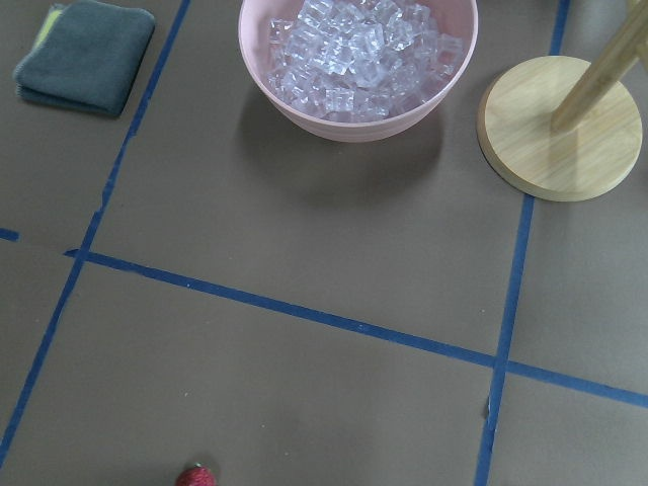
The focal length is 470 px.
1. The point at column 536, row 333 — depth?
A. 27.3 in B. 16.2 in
B.
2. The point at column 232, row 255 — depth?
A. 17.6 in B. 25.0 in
A.
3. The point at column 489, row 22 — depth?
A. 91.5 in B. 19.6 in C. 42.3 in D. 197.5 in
B.
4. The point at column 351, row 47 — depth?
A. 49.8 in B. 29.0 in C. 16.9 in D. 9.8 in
C.
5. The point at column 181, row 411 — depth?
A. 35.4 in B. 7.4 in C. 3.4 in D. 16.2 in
D.
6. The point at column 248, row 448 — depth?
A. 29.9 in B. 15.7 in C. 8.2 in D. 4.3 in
B.
